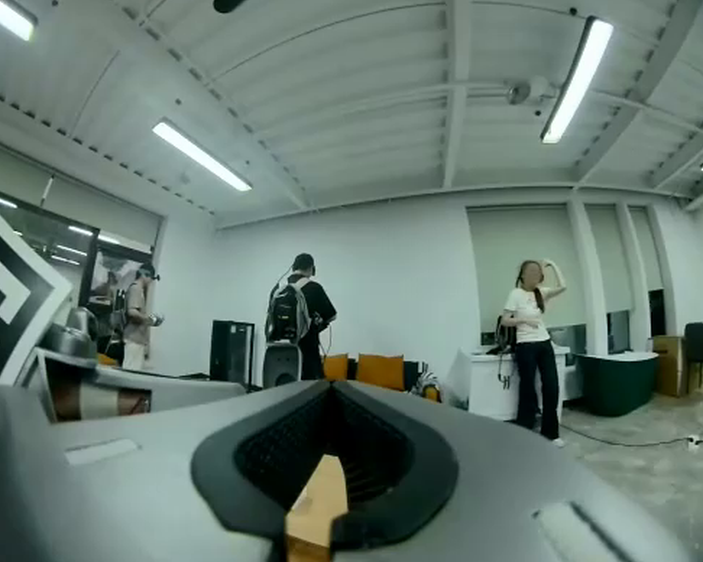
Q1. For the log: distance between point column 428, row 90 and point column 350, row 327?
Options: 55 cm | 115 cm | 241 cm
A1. 241 cm

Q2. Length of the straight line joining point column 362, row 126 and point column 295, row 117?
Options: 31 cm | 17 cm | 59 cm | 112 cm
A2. 59 cm

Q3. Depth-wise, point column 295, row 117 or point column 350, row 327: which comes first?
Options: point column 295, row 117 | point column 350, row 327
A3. point column 295, row 117

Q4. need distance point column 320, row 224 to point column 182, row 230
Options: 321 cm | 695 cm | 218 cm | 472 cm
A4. 218 cm

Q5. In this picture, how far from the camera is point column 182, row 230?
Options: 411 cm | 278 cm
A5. 278 cm

